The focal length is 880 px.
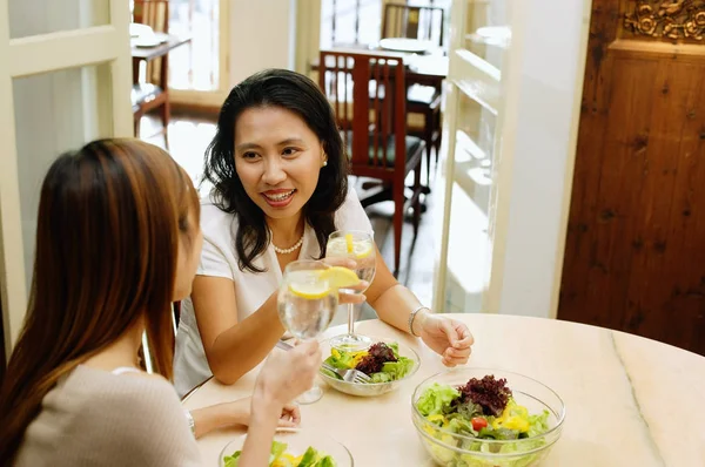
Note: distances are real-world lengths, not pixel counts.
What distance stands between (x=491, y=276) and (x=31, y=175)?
141cm

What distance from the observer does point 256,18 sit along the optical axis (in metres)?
6.30

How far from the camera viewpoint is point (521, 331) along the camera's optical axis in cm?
181

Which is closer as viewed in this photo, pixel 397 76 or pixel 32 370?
pixel 32 370

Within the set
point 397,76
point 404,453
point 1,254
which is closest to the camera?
point 404,453

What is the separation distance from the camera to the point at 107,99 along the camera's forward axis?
2.59 meters

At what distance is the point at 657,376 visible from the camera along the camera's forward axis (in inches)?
64.4

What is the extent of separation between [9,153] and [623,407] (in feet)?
5.15

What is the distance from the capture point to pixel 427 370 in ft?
5.41

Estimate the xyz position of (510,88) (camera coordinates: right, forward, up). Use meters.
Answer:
(0.46, 2.55, 0.42)

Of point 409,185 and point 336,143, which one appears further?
point 409,185

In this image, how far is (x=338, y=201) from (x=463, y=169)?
116cm

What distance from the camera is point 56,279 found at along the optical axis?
1.08 m

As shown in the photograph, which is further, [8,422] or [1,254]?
[1,254]

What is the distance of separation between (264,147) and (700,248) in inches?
68.4

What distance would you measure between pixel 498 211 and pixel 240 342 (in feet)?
4.49

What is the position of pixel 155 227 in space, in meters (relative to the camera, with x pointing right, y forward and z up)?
(-0.24, 1.09, 0.01)

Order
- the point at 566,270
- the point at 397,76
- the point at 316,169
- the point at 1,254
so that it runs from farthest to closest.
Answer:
the point at 397,76 → the point at 566,270 → the point at 1,254 → the point at 316,169

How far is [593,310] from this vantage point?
3055mm

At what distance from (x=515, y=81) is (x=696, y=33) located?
0.63 meters

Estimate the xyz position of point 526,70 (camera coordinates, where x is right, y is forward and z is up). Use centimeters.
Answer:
(53, 270, 50)

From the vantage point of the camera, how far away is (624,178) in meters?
2.89

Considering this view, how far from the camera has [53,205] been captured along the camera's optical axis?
1.08 meters
